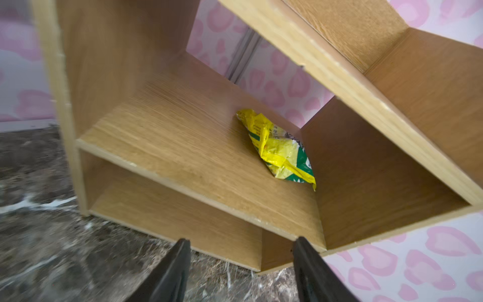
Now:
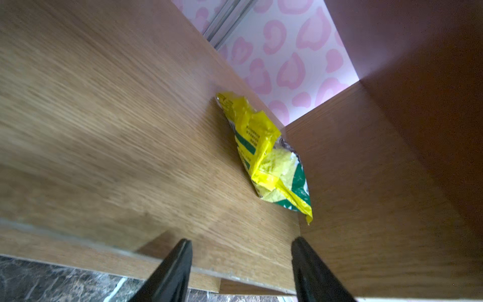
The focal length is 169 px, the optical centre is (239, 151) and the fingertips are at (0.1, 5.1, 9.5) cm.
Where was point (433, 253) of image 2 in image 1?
[413, 190]
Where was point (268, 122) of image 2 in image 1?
[265, 118]
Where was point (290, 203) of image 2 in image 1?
[297, 176]
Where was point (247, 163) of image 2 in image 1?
[257, 148]
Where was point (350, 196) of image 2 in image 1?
[352, 168]
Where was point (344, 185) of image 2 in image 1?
[347, 161]
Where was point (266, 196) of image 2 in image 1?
[278, 174]
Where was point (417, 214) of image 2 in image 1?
[401, 167]
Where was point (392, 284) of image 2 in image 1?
[385, 222]
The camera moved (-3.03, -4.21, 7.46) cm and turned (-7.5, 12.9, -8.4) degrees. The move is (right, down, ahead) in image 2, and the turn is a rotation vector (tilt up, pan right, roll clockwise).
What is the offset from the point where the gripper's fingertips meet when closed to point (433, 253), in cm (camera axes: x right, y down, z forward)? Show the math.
Match in image 1: (413, 190)
Lens distortion: small
Corrected for the turn = (413, 190) rotated by (7.5, -12.9, 8.4) degrees = (341, 180)
Disparity in x = 341 − 433 = -92 px
Pixels from centre = 341 − 239 = 102 px
Depth = (focal length × move right − pixels from centre × move ahead) / disparity = (169 × (-3.03) − 102 × 7.46) / (-92) = (-512.07 − 760.92) / (-92) = -1272.99 / (-92) = 13.8 cm
Right of the camera ≈ 15.9 cm
Down from the camera ≈ 7.8 cm
From the fingertips = (right, down, depth) − fingertips = (15.9, 7.8, 13.8) − (0.1, 5.1, 9.5) = (15.8, 2.7, 4.3) cm
Between the fingers? no
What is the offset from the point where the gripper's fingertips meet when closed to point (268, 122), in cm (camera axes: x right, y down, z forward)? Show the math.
Match in image 1: (265, 118)
Lens distortion: small
Corrected for the turn = (265, 118) rotated by (7.5, -12.9, 8.4) degrees = (233, 96)
Disparity in x = 233 − 268 = -35 px
Pixels from centre = 233 − 239 = -6 px
Depth = (focal length × move right − pixels from centre × move ahead) / disparity = (169 × (-3.03) − (-6) × 7.46) / (-35) = (-512.07 − (-44.76)) / (-35) = -467.31 / (-35) = 13.4 cm
Right of the camera = (x − centre x) × depth / focal length = (268 − 239) × 13.4 / 169 = 2.3 cm
Down from the camera = (y − centre y) × depth / focal length = (122 − 151) × 13.4 / 169 = -2.3 cm
From the fingertips = (right, down, depth) − fingertips = (2.3, -2.3, 13.4) − (0.1, 5.1, 9.5) = (2.2, -7.4, 3.9) cm
Between the fingers? no
